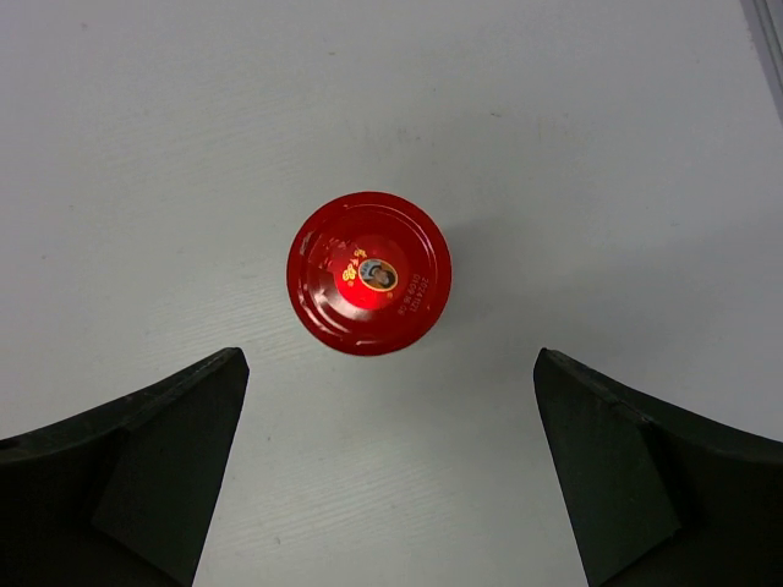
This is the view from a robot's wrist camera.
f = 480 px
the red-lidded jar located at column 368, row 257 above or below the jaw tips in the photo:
above
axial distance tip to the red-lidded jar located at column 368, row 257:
5.1 cm
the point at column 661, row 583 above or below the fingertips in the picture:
below
